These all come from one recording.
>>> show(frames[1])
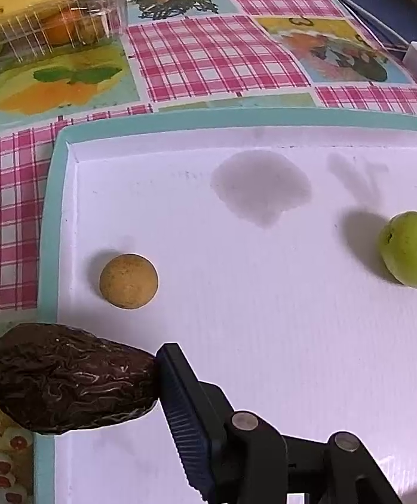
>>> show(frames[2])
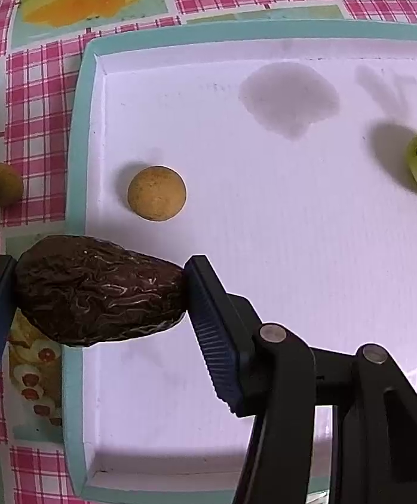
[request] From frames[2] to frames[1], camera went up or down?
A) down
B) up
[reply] B
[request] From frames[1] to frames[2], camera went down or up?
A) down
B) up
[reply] A
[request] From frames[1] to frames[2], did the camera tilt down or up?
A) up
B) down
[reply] B
